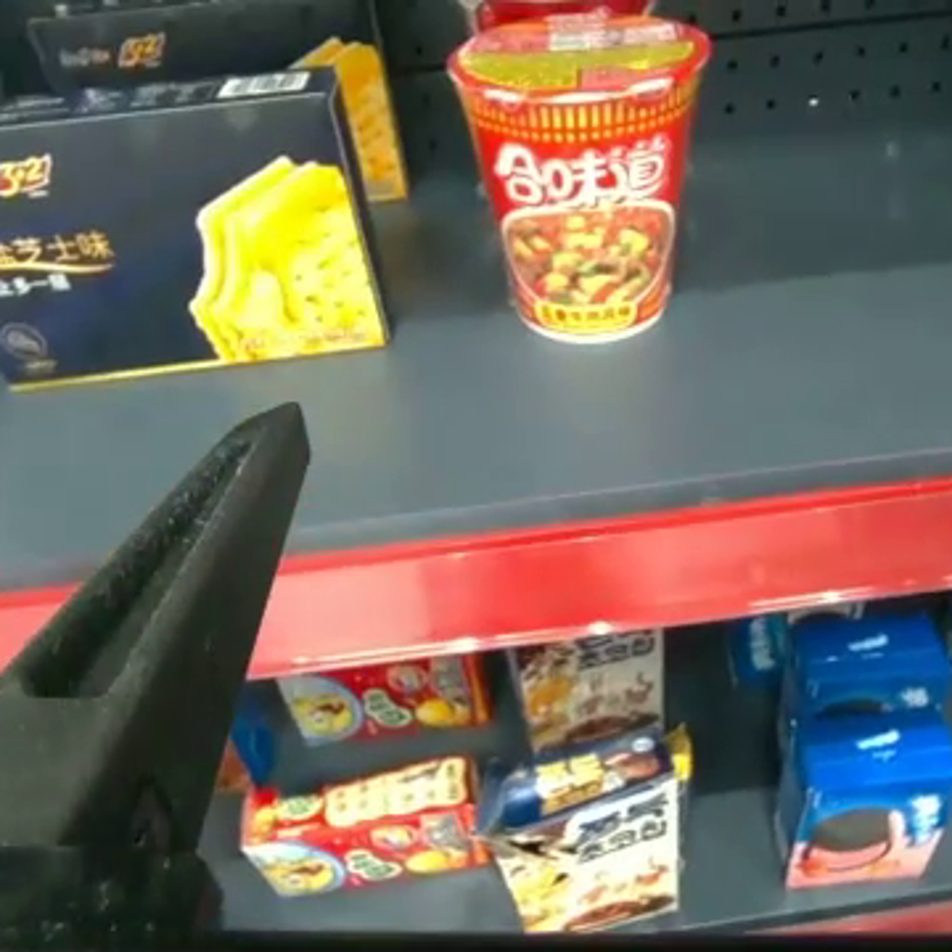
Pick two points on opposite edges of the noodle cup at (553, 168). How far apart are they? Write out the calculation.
True size ≈ 7.6 cm
Edges: (477, 156), (681, 190)
Size in the image = √((681 - 477)² + (190 - 156)²) = 207 px
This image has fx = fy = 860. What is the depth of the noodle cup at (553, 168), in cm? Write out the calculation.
Distance = focal length · true size / size in the image = 860 · 7.6 / 207 = 31.6 cm
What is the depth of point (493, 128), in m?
0.29
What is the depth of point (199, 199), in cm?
30.7
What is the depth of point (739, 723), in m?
0.69
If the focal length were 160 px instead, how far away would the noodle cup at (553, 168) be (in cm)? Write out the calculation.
Distance = focal length · true size / size in the image = 160 · 7.6 / 207 = 5.9 cm
